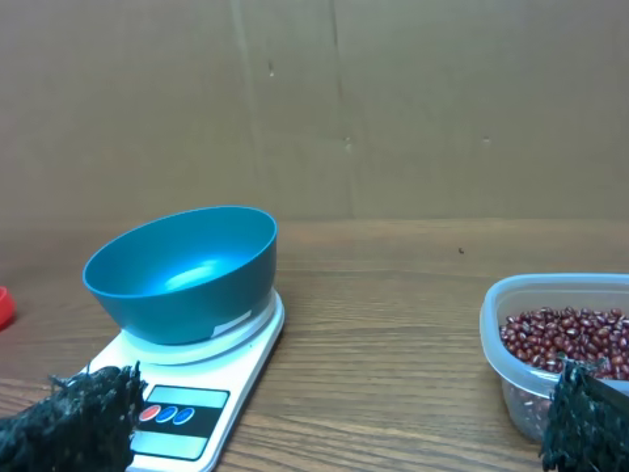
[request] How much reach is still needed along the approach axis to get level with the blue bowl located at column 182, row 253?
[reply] 32 cm
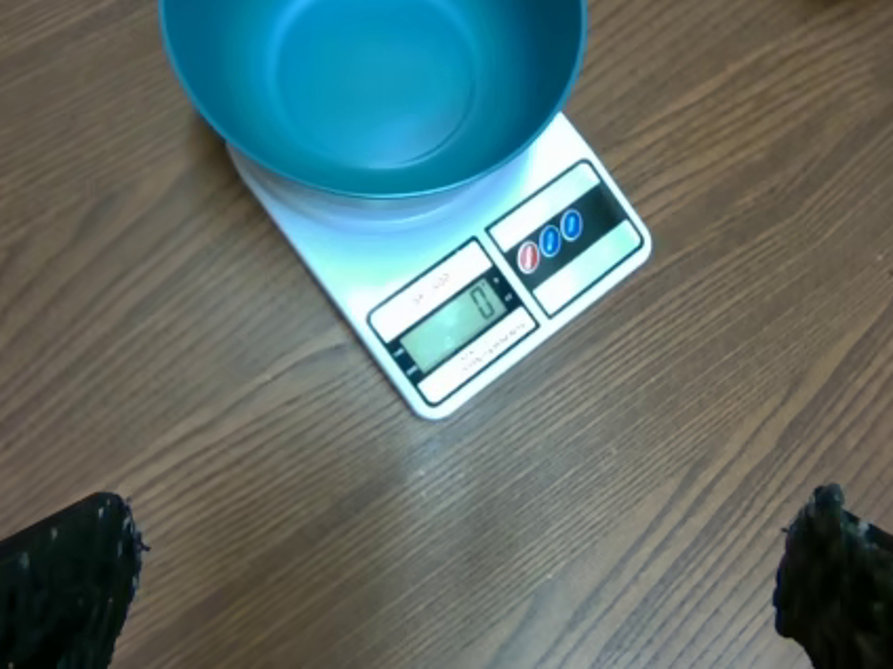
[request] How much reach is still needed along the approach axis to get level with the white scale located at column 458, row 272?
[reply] 23 cm
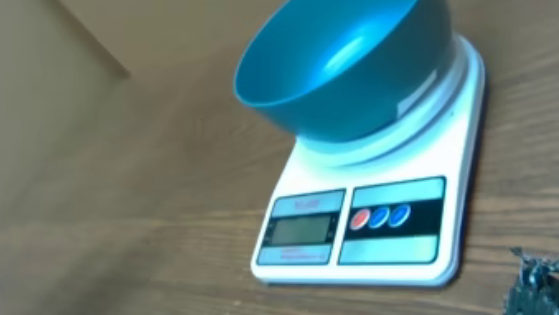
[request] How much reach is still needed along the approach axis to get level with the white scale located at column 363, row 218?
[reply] 20 cm
